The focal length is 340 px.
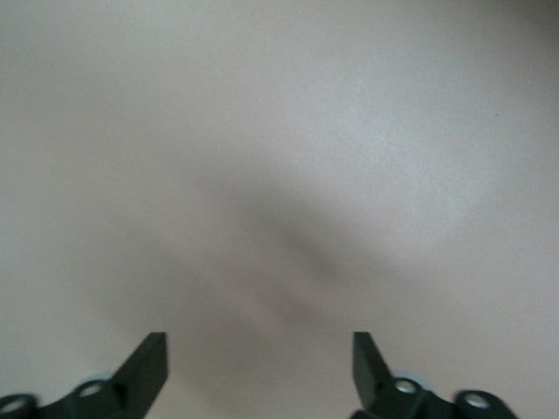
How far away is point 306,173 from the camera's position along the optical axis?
15.04 inches

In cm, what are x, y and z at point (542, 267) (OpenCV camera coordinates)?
(27.2, 5.7, 35.1)

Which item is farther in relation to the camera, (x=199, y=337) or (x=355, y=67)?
(x=199, y=337)

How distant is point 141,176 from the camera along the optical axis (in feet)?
1.367

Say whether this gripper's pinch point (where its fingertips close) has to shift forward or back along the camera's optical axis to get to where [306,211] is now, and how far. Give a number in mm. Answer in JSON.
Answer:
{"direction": "forward", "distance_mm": 222}

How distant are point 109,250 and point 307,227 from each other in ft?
0.846

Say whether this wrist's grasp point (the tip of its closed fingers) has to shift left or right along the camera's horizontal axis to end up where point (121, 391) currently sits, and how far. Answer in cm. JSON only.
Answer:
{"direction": "left", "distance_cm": 4.4}

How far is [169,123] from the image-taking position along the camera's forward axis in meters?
0.404

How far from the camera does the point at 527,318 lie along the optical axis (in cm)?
35.8

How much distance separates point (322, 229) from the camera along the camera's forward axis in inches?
15.18

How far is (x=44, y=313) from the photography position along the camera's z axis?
18.15 inches

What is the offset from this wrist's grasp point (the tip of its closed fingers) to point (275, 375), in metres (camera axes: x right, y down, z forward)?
(0.002, 0.137, 0.248)

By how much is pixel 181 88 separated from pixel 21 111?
22.4cm

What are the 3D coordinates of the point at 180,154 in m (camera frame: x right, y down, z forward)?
(-0.122, -0.071, 0.405)

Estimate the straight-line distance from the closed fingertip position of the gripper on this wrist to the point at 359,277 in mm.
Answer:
241

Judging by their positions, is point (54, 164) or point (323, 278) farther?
point (54, 164)

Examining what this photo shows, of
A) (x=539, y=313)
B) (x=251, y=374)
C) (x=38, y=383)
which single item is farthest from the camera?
(x=38, y=383)

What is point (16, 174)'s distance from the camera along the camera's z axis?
17.59 inches

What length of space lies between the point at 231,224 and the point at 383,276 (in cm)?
18.6

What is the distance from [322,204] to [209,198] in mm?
135

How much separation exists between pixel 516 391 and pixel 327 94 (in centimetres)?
38.5

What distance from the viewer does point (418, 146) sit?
14.14 inches

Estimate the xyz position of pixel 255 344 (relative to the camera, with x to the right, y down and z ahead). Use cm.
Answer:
(-3.3, 16.0, 41.3)

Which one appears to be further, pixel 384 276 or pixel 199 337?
pixel 199 337

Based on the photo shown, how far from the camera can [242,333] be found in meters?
0.415

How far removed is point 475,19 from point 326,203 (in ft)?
0.783

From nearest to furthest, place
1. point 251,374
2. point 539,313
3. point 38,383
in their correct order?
1. point 539,313
2. point 251,374
3. point 38,383
